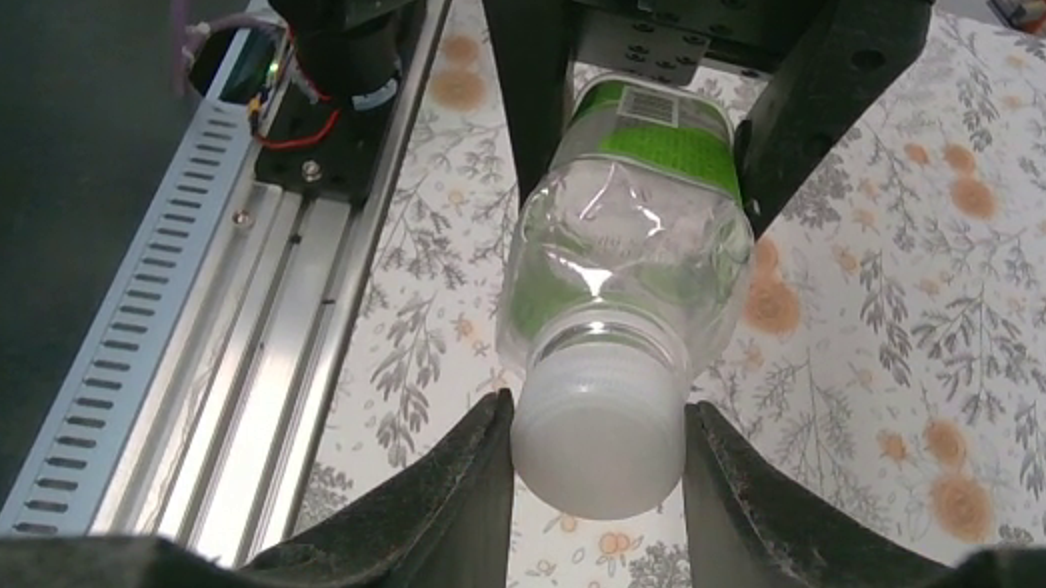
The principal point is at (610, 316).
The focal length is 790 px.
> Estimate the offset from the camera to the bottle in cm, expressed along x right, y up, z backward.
(0.5, 1.3, -17.2)
